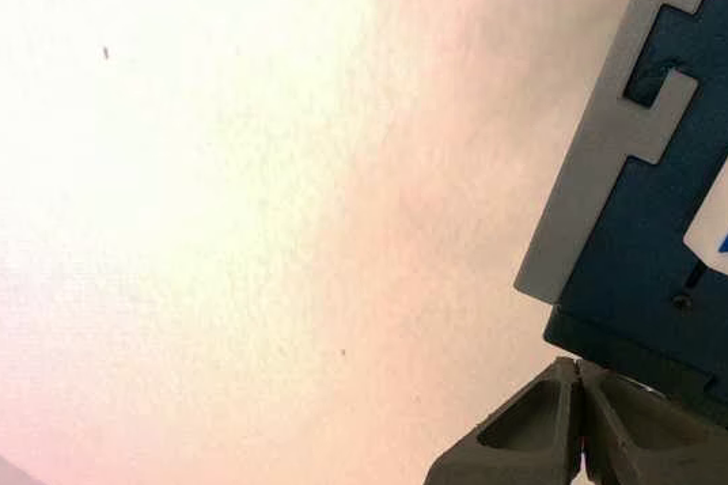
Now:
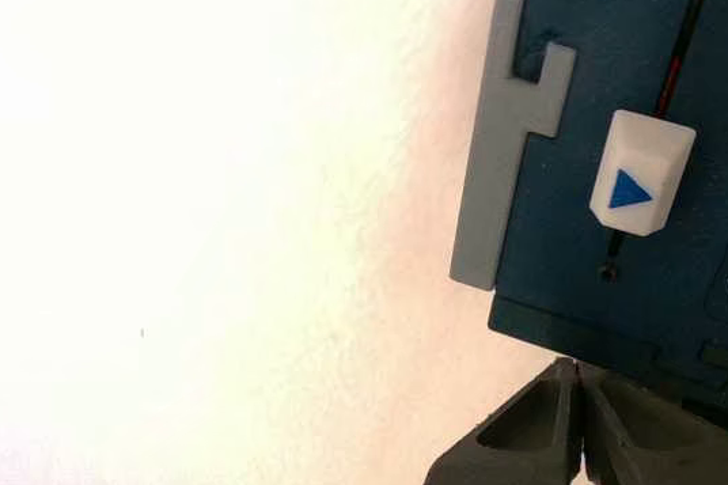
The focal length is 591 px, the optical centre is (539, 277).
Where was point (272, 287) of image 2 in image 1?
[328, 3]
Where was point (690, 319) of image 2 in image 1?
moved
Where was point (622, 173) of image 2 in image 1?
moved
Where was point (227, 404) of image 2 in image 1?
[213, 177]
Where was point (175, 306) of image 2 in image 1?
[173, 14]
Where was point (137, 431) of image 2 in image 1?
[72, 203]
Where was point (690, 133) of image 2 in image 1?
moved
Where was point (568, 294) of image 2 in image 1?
moved
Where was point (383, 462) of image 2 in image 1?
[408, 286]
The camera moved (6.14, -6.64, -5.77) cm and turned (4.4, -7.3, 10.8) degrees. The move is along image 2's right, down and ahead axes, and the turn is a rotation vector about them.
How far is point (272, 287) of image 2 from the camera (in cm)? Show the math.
Match in image 1: (328, 3)
Lens distortion: small
Without the rotation = (328, 3) rotated by (-4.4, 7.3, -10.8) degrees = (374, 100)
Parallax in y = 100 - 287 = -187 px
Pixels from centre = 100 - 277 = -177 px
Depth = (focal length × move down - pixels from centre × move ahead) / parallax = (591 × (-6.64) - (-177) × (-5.77)) / (-187) = (-3924.24 - 1021.29) / (-187) = -4945.53 / (-187) = 26.4 cm
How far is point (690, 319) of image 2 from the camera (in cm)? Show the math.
Match in image 1: it moved, so can't triangulate
Depth by eye ≈ 11.2 cm
